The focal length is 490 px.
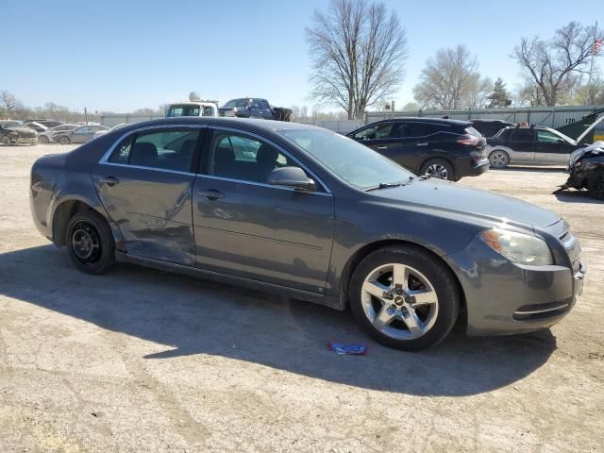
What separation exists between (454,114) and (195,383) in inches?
1377

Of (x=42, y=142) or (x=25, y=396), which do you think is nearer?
(x=25, y=396)

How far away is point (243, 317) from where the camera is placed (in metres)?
3.94

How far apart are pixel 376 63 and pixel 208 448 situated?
178ft

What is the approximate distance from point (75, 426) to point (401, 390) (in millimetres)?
1817

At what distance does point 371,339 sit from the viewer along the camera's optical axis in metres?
3.55

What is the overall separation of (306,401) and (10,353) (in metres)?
2.04

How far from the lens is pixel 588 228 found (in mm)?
7371

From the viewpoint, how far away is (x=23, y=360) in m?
3.18

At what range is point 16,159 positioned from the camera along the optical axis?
1931 cm

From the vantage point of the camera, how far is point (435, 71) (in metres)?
75.2

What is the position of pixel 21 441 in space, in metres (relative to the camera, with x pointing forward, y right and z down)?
(2.39, -1.38, 1.05)

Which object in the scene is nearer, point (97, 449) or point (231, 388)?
point (97, 449)

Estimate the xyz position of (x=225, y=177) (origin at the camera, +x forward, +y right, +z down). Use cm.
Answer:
(402, -63, -40)

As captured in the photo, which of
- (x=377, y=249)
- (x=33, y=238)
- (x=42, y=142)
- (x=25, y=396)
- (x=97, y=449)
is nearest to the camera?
(x=97, y=449)

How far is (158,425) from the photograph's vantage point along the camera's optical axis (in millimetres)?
2539

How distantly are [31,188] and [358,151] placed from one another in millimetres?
3431

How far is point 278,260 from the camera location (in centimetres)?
375

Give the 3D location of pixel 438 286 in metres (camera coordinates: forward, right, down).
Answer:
(3.20, 0.89, 0.39)

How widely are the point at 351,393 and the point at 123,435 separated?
1.27m

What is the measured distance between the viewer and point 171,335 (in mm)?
3604

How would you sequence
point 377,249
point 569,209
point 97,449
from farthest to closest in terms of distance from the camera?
point 569,209 → point 377,249 → point 97,449

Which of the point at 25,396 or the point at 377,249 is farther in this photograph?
the point at 377,249
